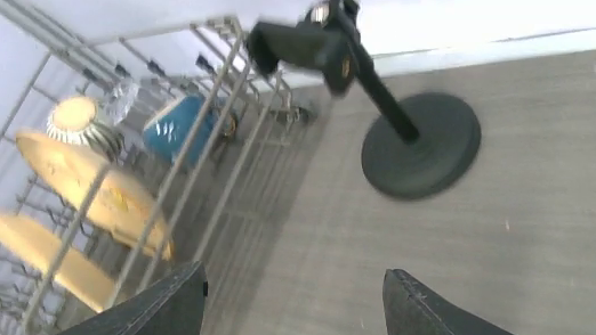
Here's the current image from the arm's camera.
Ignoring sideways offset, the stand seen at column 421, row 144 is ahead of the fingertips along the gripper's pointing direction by 229 mm.
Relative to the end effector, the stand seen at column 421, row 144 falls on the right.
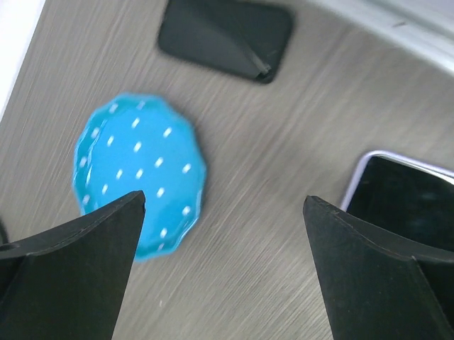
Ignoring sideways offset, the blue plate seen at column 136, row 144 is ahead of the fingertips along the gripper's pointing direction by 159 mm.
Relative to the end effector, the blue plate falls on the left.
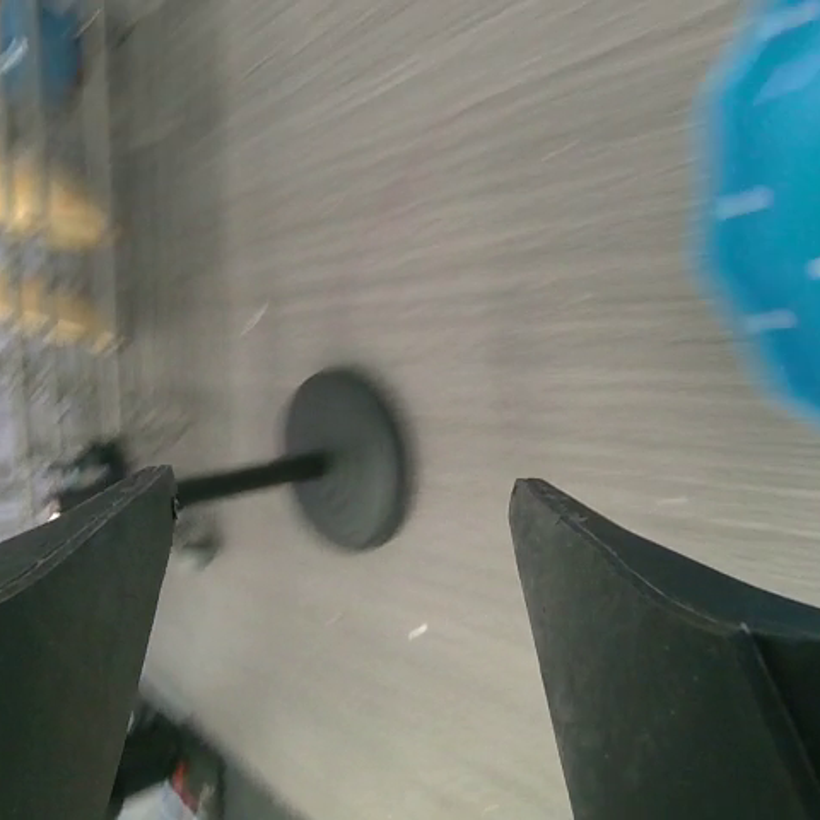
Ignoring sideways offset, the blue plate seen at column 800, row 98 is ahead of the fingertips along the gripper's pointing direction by 128 mm.
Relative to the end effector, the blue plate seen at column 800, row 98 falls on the right.
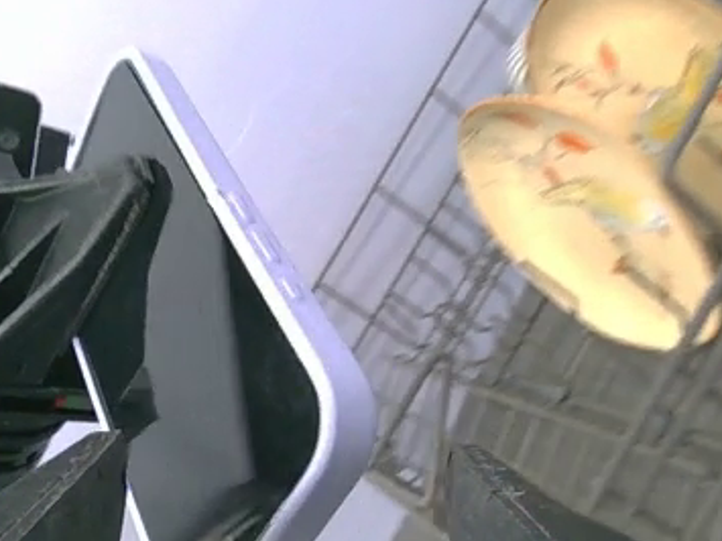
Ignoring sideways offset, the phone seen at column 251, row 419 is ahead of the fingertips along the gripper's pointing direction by 10 mm.
